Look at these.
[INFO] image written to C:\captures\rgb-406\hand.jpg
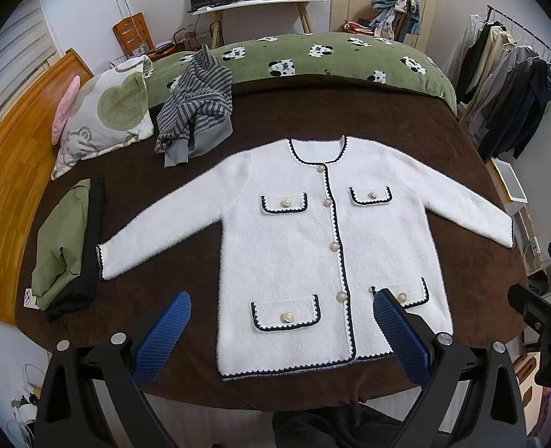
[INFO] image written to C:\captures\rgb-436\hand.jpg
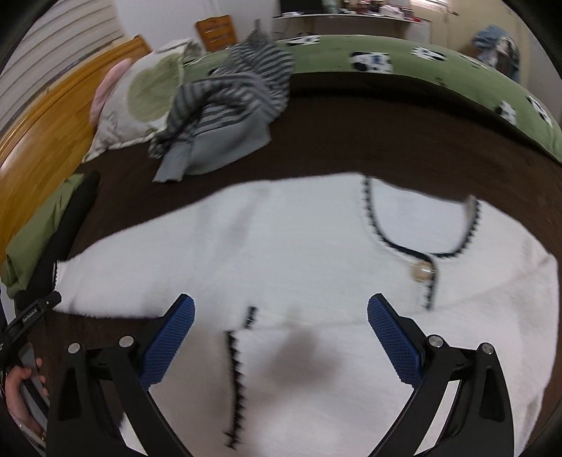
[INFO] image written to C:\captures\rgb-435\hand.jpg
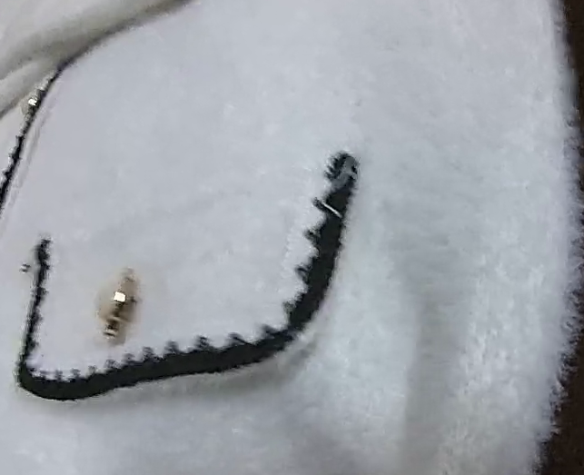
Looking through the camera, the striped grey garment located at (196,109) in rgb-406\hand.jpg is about 58.1 cm away.
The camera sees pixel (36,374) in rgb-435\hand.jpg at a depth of 17.3 cm.
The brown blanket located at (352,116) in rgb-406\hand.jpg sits 69.4 cm from the camera.
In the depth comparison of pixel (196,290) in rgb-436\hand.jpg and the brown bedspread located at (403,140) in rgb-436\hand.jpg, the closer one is pixel (196,290) in rgb-436\hand.jpg.
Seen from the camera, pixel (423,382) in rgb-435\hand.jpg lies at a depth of 10.5 cm.
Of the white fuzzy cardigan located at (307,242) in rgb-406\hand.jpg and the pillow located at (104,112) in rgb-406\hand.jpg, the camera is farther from the pillow.
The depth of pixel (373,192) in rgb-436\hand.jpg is 24.6 cm.
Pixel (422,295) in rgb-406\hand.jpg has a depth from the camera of 39.1 cm.
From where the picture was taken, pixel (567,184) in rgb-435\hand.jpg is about 11.3 cm away.
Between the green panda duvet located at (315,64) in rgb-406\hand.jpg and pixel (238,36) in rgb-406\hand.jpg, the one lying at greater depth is pixel (238,36) in rgb-406\hand.jpg.
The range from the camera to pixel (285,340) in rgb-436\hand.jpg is 17.4 cm.
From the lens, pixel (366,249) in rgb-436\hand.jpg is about 21.0 cm away.
